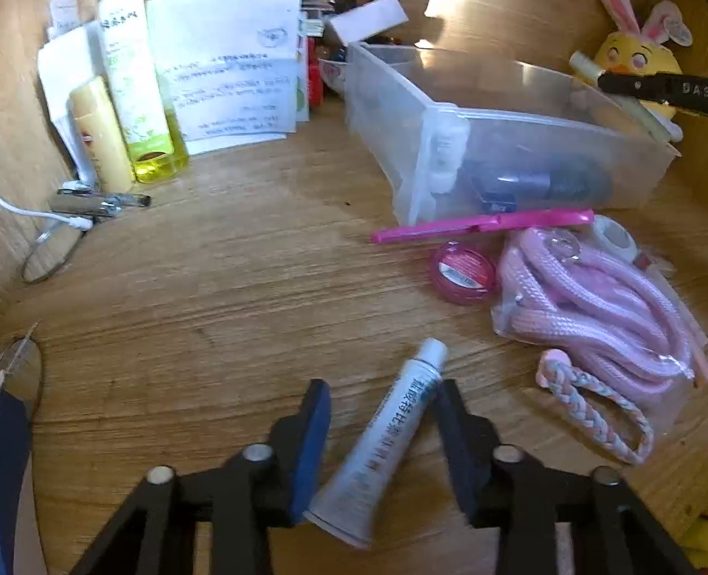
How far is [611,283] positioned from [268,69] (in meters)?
0.266

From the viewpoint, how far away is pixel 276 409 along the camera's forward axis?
0.124 metres

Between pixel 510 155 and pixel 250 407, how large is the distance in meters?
0.174

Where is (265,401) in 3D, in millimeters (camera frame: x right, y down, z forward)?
(-36, 45, 126)

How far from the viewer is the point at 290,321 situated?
0.150 m

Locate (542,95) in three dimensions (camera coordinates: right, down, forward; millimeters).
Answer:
(196, -211, 279)

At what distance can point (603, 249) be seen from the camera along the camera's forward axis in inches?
6.17

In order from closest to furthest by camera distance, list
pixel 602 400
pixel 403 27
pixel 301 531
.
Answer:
pixel 301 531
pixel 602 400
pixel 403 27

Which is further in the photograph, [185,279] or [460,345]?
[185,279]

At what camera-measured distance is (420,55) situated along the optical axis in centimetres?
23.7

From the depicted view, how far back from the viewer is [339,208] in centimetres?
20.0

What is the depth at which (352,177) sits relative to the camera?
0.731 feet

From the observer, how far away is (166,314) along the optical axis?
151 mm

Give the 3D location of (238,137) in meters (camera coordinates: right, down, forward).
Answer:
(-0.099, -0.127, 0.254)

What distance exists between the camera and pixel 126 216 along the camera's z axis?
20.2 centimetres

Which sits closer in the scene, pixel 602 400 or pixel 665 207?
pixel 602 400

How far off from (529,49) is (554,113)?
14.3 centimetres

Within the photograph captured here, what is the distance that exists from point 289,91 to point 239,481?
25.6 cm

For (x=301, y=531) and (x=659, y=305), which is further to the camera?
(x=659, y=305)

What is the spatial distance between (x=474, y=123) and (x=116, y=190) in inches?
10.18

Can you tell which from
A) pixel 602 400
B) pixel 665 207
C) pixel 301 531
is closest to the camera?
pixel 301 531

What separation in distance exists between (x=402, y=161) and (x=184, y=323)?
13.8 cm

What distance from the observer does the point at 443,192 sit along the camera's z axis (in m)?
0.169
